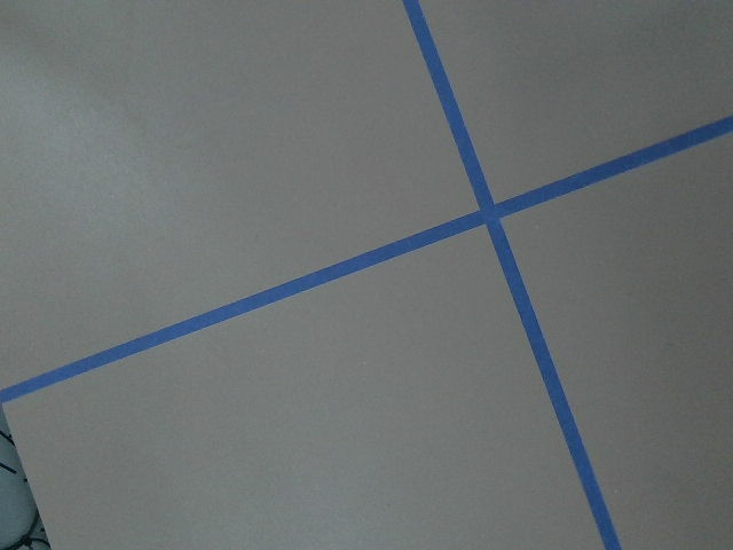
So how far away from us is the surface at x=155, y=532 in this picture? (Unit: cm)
about 39.3 cm
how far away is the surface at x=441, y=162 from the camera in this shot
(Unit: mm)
about 362 mm
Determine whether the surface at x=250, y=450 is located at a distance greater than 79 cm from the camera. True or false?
false
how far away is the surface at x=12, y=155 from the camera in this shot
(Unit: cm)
about 39.9 cm
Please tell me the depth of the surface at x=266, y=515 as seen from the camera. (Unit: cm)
about 38.3 cm
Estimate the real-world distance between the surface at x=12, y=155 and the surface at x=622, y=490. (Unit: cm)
about 49.8 cm
